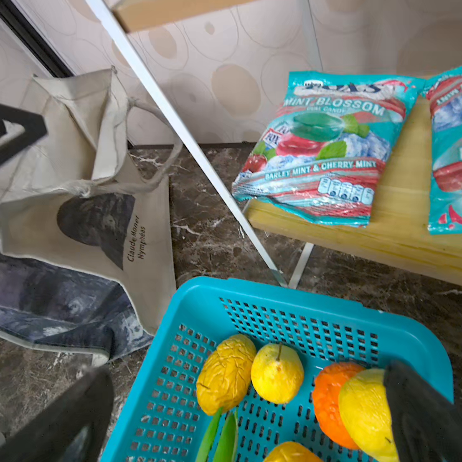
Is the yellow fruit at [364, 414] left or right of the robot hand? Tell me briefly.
For the yellow fruit at [364, 414], it's right.

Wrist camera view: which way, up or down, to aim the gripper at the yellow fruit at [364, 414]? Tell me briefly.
The gripper should go down.

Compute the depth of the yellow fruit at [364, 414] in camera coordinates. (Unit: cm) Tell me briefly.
Its depth is about 19.9 centimetres.

